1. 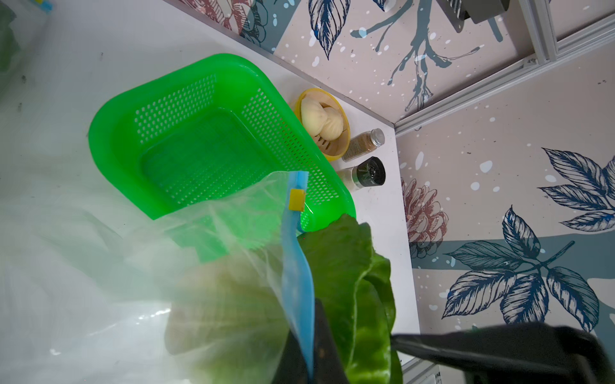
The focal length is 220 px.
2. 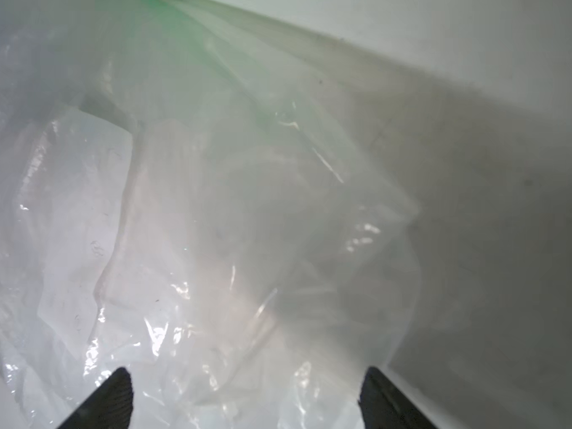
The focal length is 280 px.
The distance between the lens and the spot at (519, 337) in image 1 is 11.1 centimeters.
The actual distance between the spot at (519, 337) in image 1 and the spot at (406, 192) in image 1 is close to 78.7 centimeters.
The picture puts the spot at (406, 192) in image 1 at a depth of 84.4 centimeters.
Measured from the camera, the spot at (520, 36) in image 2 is 9.7 centimeters away.
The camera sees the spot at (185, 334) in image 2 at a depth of 14.2 centimeters.
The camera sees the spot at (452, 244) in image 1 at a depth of 69.5 centimeters.
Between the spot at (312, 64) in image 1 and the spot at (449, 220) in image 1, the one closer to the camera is the spot at (312, 64) in image 1.
